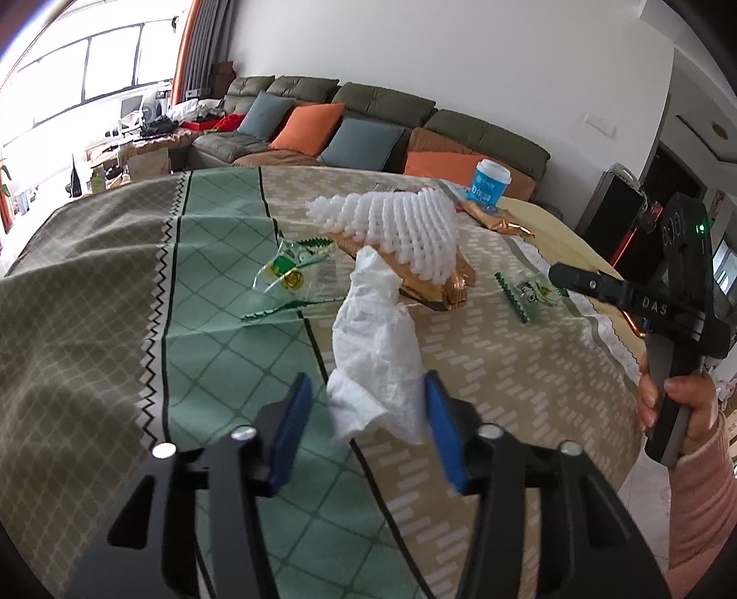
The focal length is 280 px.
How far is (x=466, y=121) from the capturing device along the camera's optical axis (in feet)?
3.95

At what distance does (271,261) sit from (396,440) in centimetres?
11.4

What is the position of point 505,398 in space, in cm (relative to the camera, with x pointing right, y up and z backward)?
(8.2, -5.6, -15.2)

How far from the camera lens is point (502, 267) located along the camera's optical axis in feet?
0.89

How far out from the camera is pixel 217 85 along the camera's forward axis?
1986mm

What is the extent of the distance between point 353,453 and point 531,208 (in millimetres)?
603

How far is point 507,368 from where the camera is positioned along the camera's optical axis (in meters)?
0.17

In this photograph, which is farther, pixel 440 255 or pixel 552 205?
pixel 552 205

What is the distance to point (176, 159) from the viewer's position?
59.18 inches

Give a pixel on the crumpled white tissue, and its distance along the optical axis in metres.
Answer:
(375,349), 0.114 metres

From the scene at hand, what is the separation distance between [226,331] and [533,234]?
41.7cm

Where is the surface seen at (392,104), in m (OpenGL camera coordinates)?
(0.127, 1.157, -1.328)

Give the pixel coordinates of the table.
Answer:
[92, 322]

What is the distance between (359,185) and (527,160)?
1.26 metres

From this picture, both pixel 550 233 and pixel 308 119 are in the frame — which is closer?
pixel 550 233

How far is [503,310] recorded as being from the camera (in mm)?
213

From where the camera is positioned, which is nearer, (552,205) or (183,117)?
(552,205)

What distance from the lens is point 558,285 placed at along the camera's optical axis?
184 millimetres

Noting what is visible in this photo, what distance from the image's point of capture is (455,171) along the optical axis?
1.12 meters
